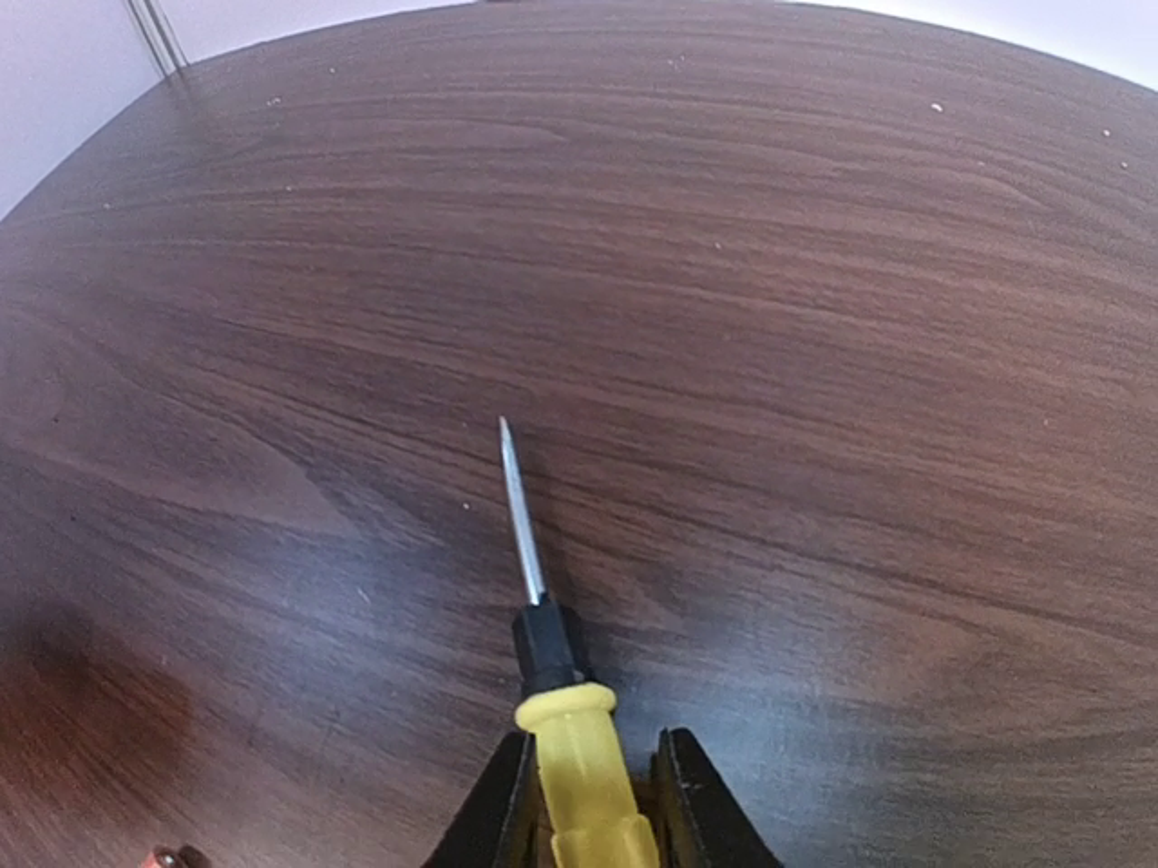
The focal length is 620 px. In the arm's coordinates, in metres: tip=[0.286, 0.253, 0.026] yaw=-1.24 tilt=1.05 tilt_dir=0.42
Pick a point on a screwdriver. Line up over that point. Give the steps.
Screwdriver: at (576, 742)
Going straight down, the gripper lands at: (597, 758)
Offset right in the image ≈ -0.003 m
Offset up in the image ≈ 0.003 m
Image right, in the arm's axes = (cos(yaw), sin(yaw)) = (cos(-1.24), sin(-1.24)) = (0.325, -0.946)
Image up, in the arm's axes = (-sin(yaw), cos(yaw)) = (0.946, 0.325)
Move = offset right · image right + offset up · image up = -0.003 · (0.325, -0.946) + 0.003 · (0.946, 0.325) = (0.002, 0.004) m
Goal = tip + move = (0.286, 0.253) + (0.002, 0.004) = (0.288, 0.257) m
Length of the move = √(0.002² + 0.004²) = 0.004 m
Lined up before moving (within 0.02 m)? 0.004 < 0.02, so yes
